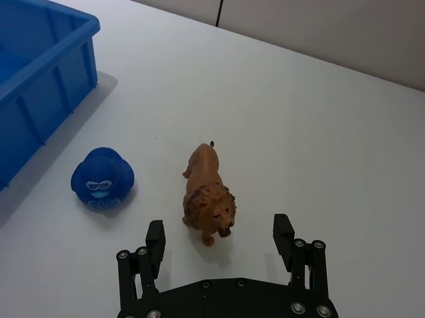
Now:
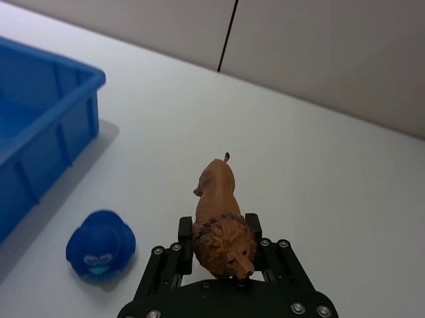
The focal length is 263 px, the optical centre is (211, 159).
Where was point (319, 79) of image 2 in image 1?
[319, 31]
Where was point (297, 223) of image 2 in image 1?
[290, 166]
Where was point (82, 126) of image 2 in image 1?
[80, 74]
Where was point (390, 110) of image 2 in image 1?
[392, 63]
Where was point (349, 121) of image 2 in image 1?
[349, 75]
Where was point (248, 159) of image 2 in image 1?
[244, 109]
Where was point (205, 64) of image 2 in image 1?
[203, 20]
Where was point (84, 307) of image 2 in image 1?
[89, 230]
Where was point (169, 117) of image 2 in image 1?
[166, 70]
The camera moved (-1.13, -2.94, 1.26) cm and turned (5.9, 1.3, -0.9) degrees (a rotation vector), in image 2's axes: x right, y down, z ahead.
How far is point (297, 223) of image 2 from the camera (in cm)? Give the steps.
Same point in image 1: (290, 166)
Lens distortion: small
Without the rotation = (290, 166) rotated by (-5.9, -1.3, 0.9) degrees = (284, 194)
Shift in y = 194 - 223 = -29 px
Pixels from centre = 194 - 159 = 35 px
Depth = (focal length * move down - pixels from centre * move ahead) / shift = (263 * (-2.94) - 35 * 1.26) / (-29) = (-773.22 - 44.1) / (-29) = -817.32 / (-29) = 28.2 cm
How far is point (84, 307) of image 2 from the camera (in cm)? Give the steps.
Same point in image 1: (89, 230)
Lens distortion: small
Without the rotation = (89, 230) rotated by (-5.9, -1.3, 0.9) degrees = (76, 259)
Shift in y = 259 - 307 = -48 px
Pixels from centre = 259 - 159 = 100 px
Depth = (focal length * move down - pixels from centre * move ahead) / shift = (263 * (-2.94) - 100 * 1.26) / (-48) = (-773.22 - 126) / (-48) = -899.22 / (-48) = 18.7 cm
